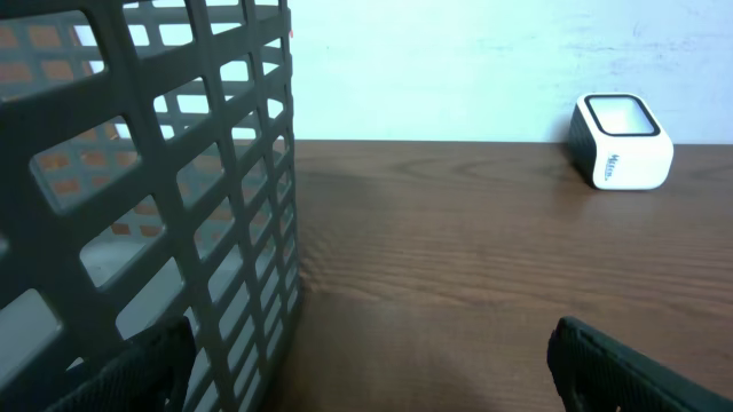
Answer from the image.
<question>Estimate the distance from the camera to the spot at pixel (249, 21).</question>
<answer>155 millimetres</answer>
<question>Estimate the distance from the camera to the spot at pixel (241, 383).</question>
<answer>196 millimetres</answer>
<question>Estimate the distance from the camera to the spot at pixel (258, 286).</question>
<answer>201 millimetres</answer>
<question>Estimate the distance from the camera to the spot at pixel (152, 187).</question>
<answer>111 millimetres</answer>
